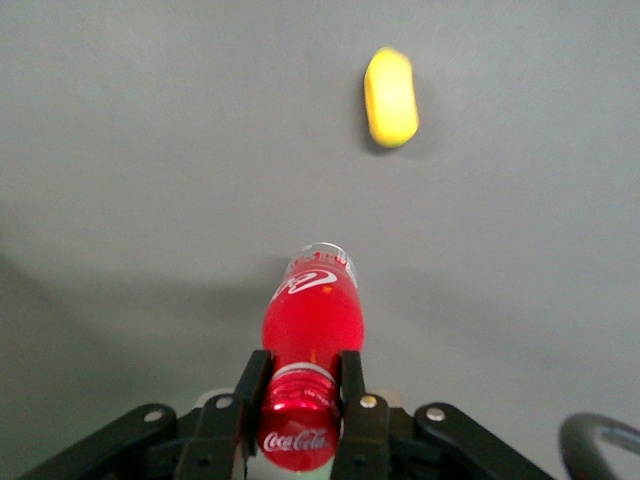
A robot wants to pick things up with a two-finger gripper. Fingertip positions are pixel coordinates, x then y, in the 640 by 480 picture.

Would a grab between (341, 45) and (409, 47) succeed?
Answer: No

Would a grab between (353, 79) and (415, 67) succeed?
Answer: Yes

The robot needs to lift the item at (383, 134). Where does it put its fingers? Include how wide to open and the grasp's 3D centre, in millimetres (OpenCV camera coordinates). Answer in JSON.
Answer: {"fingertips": [[355, 106], [419, 97]], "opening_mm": 61, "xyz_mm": [60, -133, 369]}

